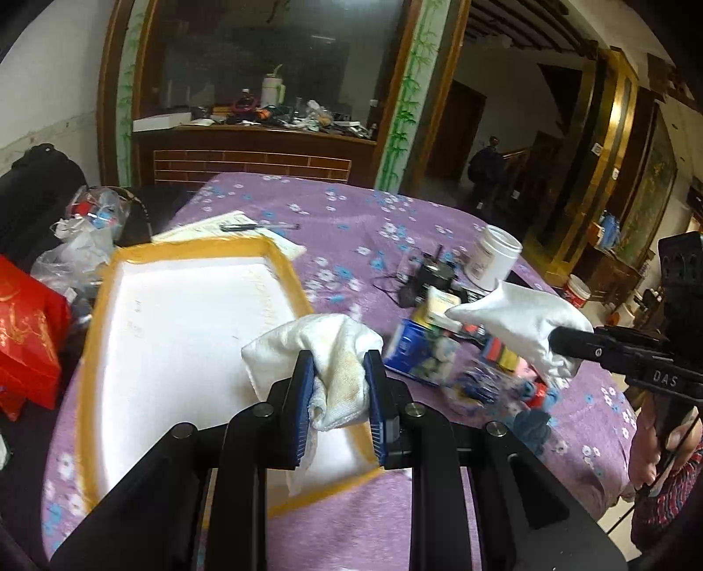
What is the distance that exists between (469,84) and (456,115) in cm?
70.6

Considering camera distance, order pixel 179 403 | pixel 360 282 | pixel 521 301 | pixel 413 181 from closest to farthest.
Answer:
1. pixel 521 301
2. pixel 179 403
3. pixel 360 282
4. pixel 413 181

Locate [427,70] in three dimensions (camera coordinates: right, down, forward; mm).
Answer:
(462, -1121, 1002)

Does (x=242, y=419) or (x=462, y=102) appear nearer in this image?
(x=242, y=419)

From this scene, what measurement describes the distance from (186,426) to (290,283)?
0.249 m

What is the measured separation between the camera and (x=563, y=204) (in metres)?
1.534

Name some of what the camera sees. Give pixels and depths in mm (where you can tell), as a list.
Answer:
- red bag (27, 347)
- blue tissue pack (418, 352): 273 mm
- stained white towel (334, 352): 117 mm
- yellow-rimmed white tray (176, 334): 247 mm
- white cloth (519, 325): 154 mm

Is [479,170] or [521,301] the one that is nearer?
[521,301]

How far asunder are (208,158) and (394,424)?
1.273 m

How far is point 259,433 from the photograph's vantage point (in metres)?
0.068

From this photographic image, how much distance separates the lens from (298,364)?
108mm

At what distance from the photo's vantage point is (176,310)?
269 mm

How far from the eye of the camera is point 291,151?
107.0cm

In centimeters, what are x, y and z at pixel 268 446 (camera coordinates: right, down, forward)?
(-2.1, 4.8, 6.9)

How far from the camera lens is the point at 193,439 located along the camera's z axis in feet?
0.200

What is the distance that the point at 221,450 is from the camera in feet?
0.207

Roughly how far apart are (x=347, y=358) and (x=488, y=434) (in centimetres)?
6.5

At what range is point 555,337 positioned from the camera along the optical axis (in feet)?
0.452
